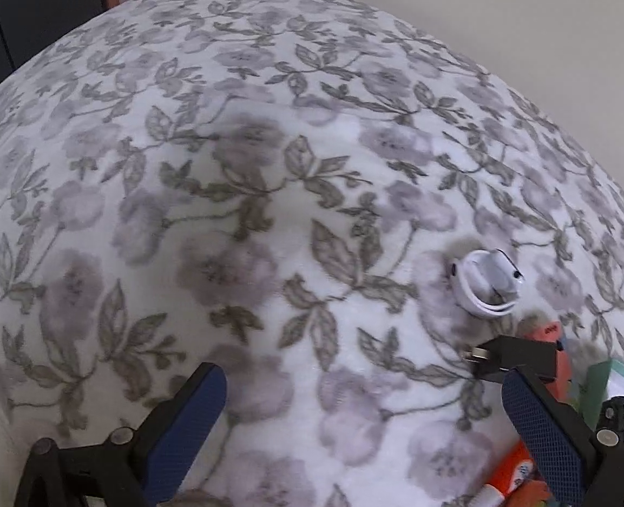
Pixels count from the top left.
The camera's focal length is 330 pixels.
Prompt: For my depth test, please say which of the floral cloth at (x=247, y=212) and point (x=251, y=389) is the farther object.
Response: floral cloth at (x=247, y=212)

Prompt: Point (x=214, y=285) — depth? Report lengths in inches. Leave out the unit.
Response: 8.5

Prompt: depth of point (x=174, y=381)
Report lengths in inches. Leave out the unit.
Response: 7.3

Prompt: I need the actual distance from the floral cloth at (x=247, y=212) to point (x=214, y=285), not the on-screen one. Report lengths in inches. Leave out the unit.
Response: 2.3

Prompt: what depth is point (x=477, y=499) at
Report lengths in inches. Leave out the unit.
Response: 6.2

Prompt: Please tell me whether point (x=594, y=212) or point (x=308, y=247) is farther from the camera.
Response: point (x=594, y=212)

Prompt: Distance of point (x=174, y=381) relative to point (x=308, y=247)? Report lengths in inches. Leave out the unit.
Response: 5.1

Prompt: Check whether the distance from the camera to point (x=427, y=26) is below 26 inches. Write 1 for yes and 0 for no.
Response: 1

